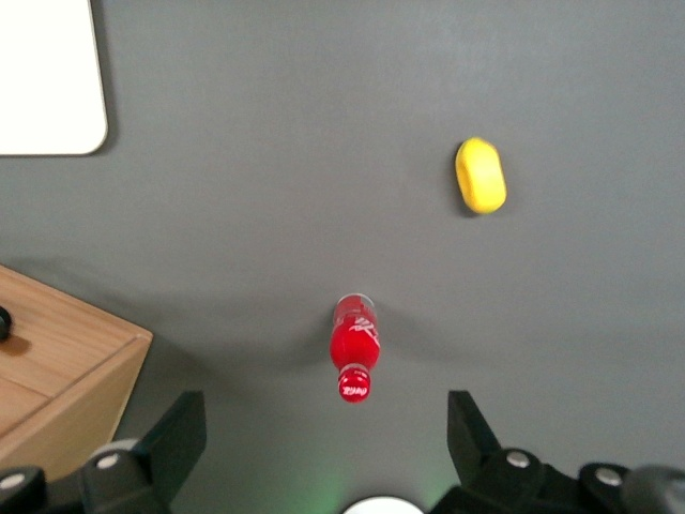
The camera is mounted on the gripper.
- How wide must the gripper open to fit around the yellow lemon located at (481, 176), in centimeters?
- The yellow lemon located at (481, 176) is approximately 5.4 cm in width.
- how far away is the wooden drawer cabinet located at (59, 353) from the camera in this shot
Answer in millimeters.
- The range from the camera to the wooden drawer cabinet located at (59, 353) is 424 mm.
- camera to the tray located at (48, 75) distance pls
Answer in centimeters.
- The estimated depth of the tray located at (48, 75) from the camera is 46.3 cm.
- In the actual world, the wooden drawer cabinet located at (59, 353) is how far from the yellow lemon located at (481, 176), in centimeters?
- Between the wooden drawer cabinet located at (59, 353) and the yellow lemon located at (481, 176), the distance is 48.3 cm.
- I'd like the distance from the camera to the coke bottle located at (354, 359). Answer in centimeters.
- The depth of the coke bottle located at (354, 359) is 39.6 cm.
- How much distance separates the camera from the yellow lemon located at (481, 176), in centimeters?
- The yellow lemon located at (481, 176) has a depth from the camera of 44.7 cm.
